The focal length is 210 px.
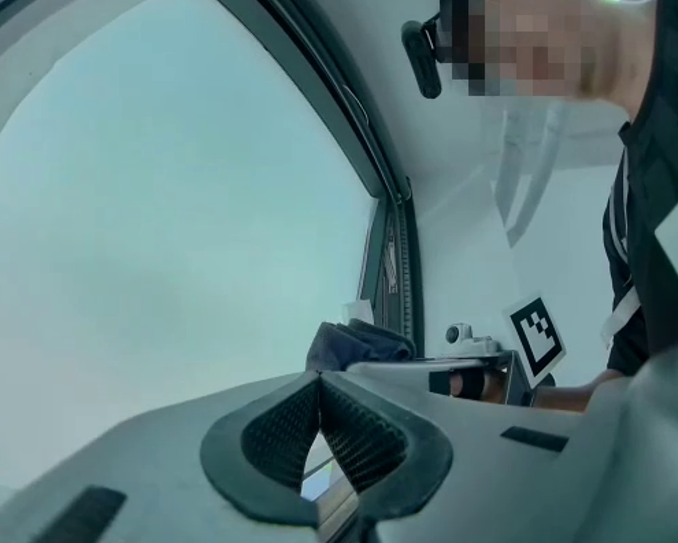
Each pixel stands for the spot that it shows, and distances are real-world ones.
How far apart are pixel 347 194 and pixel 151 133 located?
0.433 meters

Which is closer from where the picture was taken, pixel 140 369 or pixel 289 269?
pixel 140 369

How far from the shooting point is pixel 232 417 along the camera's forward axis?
57 mm

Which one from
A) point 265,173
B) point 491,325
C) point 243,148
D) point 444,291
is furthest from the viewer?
point 444,291

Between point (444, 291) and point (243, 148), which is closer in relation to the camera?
point (243, 148)

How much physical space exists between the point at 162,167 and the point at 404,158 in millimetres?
680

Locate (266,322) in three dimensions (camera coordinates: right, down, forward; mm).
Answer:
(-111, 80, 301)

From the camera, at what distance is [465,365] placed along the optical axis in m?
0.133

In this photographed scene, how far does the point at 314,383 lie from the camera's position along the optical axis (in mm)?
94

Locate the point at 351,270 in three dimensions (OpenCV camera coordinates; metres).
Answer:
(0.033, -0.002, 0.546)

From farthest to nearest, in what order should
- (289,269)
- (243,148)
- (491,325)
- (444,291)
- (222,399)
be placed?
(444,291) > (491,325) > (289,269) > (243,148) > (222,399)

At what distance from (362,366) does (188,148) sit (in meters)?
0.285

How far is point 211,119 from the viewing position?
7.84 inches

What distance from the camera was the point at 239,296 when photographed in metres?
0.258

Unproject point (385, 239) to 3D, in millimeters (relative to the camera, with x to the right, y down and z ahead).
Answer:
(147, -101, 642)

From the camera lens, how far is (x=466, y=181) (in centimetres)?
60.7

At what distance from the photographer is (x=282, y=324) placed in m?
0.331

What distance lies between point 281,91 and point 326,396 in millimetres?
445

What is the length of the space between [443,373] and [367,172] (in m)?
0.566

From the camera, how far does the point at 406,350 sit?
15.7cm

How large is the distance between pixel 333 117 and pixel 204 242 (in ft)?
1.278

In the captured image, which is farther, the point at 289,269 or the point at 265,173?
the point at 289,269

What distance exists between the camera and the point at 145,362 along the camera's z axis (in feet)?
0.496
